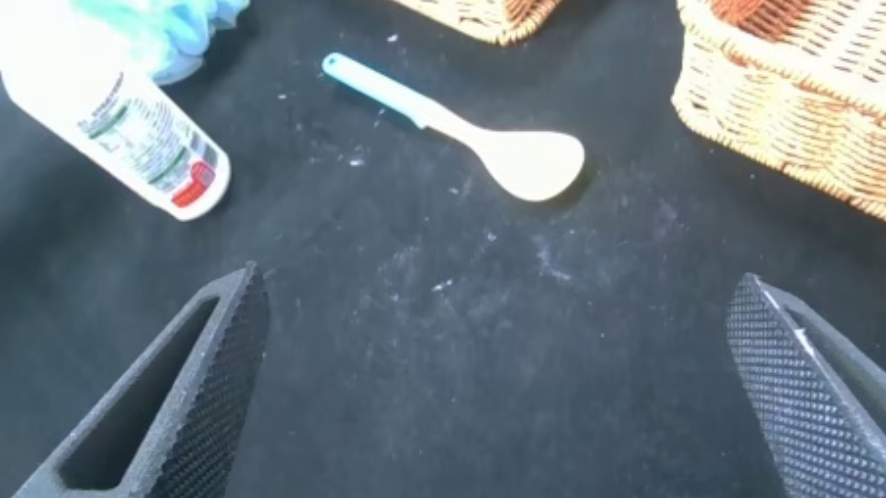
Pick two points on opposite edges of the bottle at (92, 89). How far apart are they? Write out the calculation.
Real size ≈ 5.0 cm
Opposite edges: (58, 132), (121, 55)
Apparent size = √((121 − 58)² + (132 − 55)²) = 99 px
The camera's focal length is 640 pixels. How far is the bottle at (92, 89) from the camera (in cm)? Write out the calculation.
Depth = focal length × real size ÷ apparent size = 640 × 5.0 ÷ 99 = 32.3 cm
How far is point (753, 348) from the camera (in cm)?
11.8
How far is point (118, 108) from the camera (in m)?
0.315
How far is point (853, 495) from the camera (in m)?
0.087
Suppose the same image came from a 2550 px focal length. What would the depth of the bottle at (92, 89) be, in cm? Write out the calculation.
Depth = focal length × real size ÷ apparent size = 2550 × 5.0 ÷ 99 = 128.8 cm
